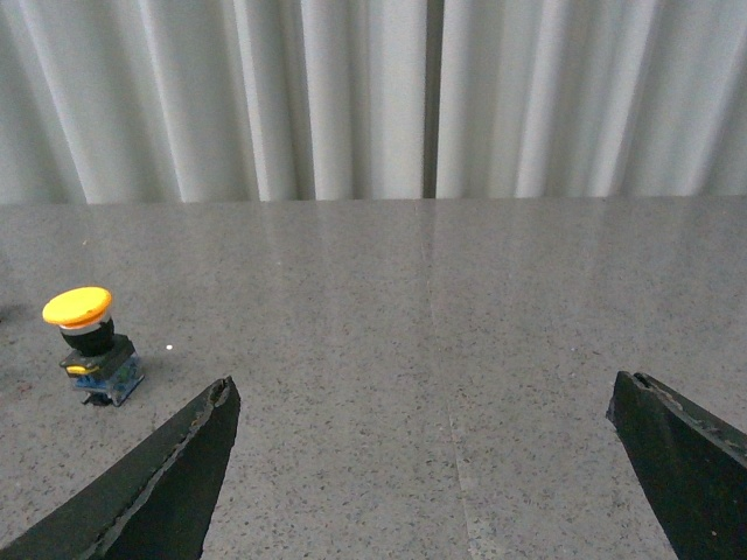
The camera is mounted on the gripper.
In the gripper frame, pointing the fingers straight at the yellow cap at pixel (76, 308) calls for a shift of 19.4 centimetres left and 8.6 centimetres down.
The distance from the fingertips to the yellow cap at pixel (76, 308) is 26.9 centimetres.
